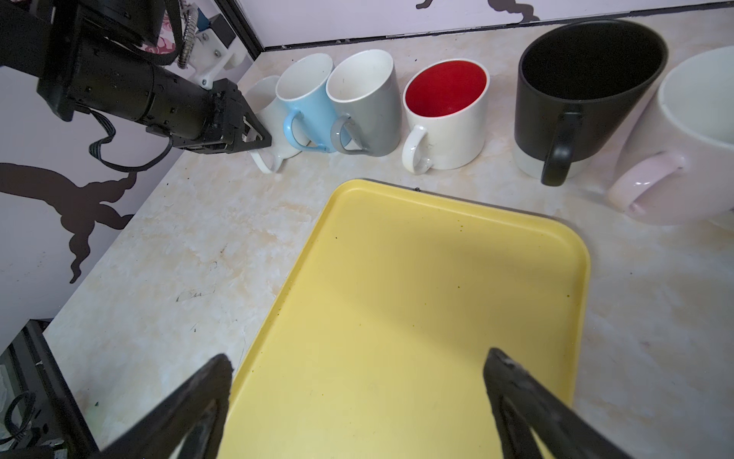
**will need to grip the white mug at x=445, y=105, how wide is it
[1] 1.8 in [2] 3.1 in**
[2]

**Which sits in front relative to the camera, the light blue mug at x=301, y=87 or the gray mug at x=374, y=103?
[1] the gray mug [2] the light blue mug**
[1]

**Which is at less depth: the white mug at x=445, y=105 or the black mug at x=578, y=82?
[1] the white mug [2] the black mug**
[2]

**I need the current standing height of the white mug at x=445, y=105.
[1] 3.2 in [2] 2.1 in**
[1]

